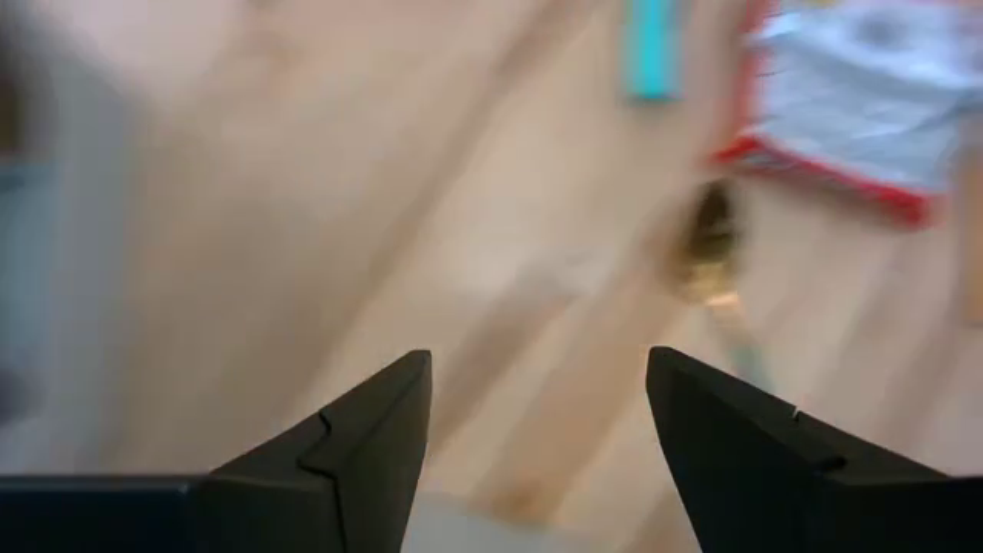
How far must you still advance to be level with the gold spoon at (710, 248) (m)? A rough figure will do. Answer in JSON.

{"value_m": 0.16}

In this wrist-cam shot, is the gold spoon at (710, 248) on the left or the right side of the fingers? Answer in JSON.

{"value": "right"}

